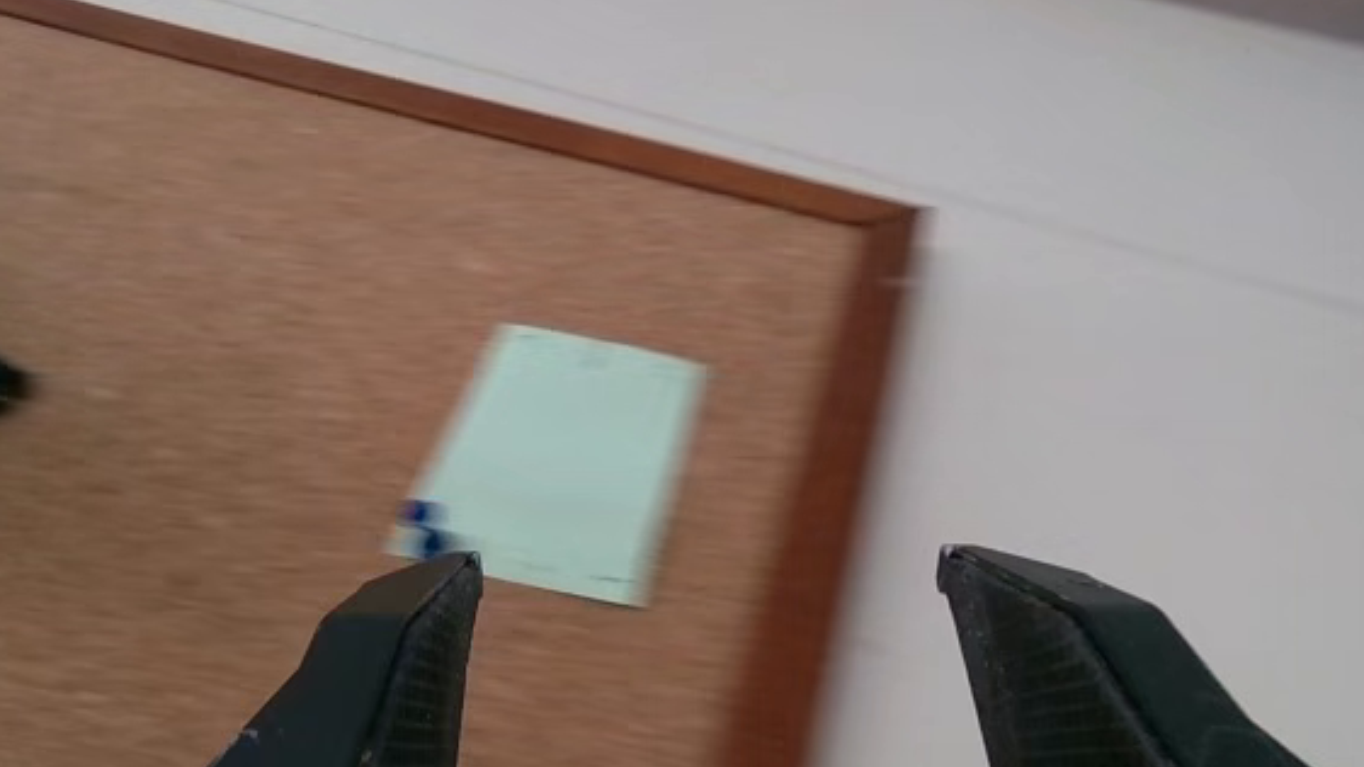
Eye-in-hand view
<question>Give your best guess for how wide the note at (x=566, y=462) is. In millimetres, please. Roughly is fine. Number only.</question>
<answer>52</answer>
